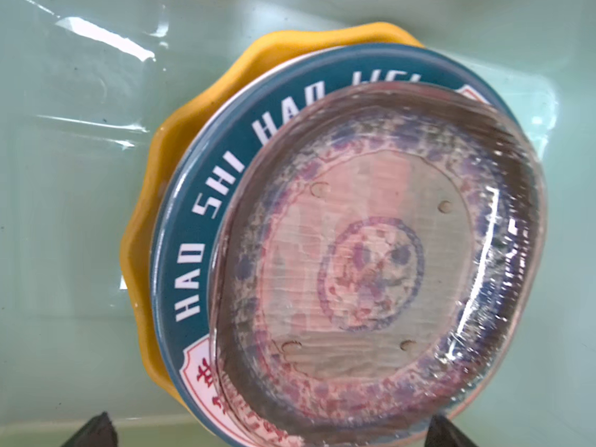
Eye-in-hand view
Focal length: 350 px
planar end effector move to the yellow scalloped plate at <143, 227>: left 5 cm / up 3 cm
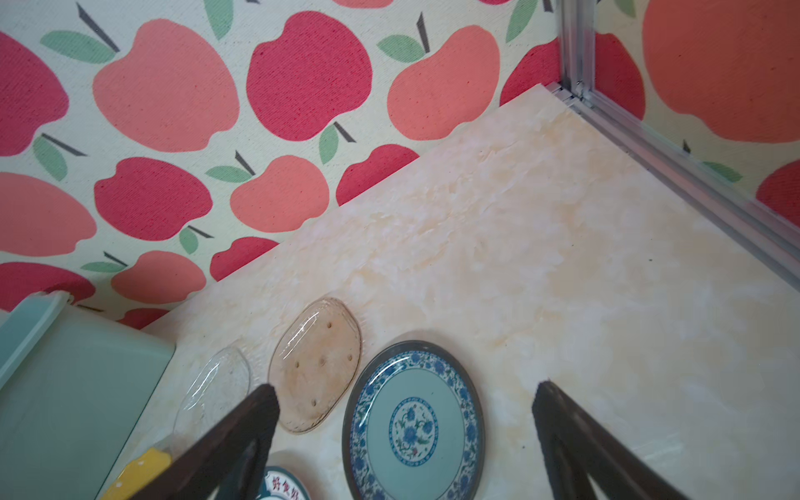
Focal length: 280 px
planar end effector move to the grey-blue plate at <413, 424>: right 1 cm / down 20 cm
